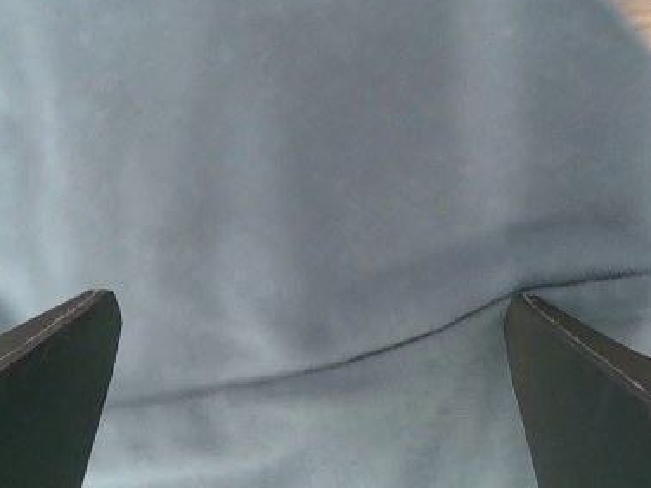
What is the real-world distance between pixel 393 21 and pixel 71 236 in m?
0.103

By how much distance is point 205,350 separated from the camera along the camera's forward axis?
180 mm

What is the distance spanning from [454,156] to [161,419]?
0.353 feet

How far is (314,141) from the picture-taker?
0.158 m

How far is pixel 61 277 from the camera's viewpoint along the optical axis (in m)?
0.188

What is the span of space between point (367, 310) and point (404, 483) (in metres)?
0.046

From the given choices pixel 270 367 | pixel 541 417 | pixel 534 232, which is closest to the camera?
pixel 541 417

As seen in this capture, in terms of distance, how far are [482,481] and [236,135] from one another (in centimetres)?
10.3

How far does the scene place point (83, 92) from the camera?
0.567 ft

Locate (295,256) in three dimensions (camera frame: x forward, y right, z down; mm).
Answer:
(167, -7, 3)

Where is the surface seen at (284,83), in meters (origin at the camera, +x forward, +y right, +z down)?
(0.157, -0.010, -0.037)

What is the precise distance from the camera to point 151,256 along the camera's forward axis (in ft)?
0.585

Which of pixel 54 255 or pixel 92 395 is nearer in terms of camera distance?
pixel 92 395

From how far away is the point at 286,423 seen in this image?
0.178 m

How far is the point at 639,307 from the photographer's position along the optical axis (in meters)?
0.146

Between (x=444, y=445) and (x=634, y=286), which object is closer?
(x=634, y=286)

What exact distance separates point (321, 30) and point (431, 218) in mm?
50

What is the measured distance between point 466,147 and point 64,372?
3.68 inches

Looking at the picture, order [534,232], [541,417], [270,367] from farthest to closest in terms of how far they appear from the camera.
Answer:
[270,367]
[534,232]
[541,417]

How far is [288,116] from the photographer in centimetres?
15.9

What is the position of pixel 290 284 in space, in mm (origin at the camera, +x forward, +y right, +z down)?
(169, -9, 10)

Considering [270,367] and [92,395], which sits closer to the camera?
[92,395]

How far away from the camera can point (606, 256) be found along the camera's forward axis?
0.479 ft
